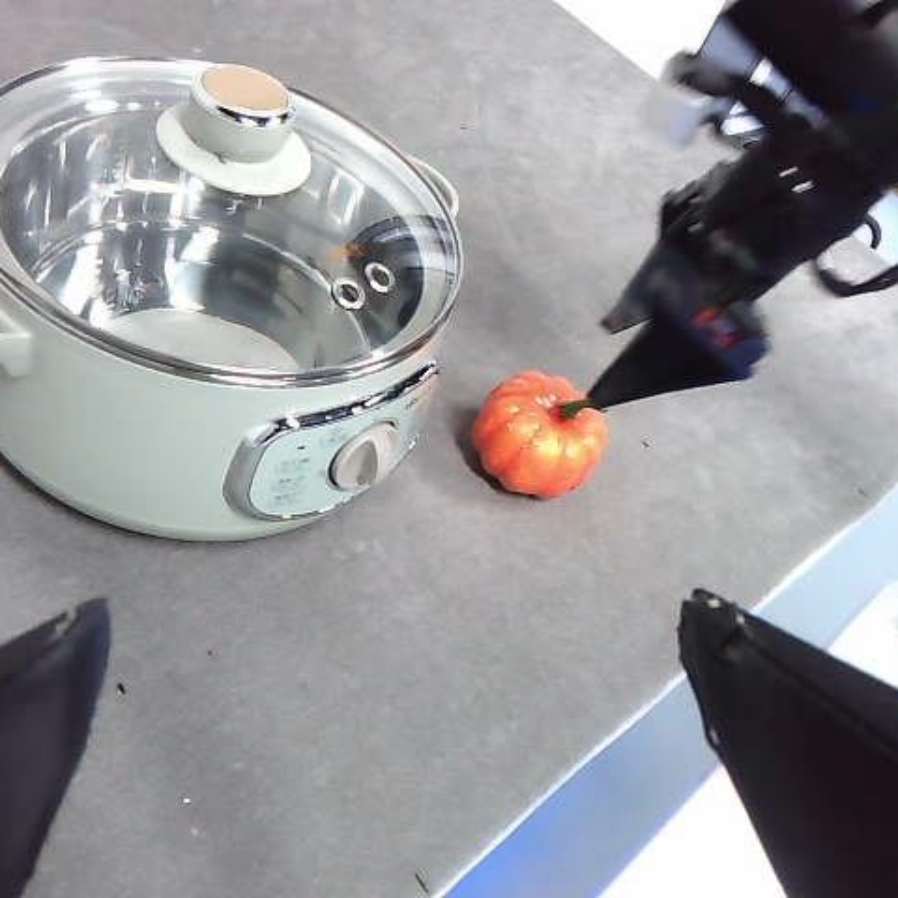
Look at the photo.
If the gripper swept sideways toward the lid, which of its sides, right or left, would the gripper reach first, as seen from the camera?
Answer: right
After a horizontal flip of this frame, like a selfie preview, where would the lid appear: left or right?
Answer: right
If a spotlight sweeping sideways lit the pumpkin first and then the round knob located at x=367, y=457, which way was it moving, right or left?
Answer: left
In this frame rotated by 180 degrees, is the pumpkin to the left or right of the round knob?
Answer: left
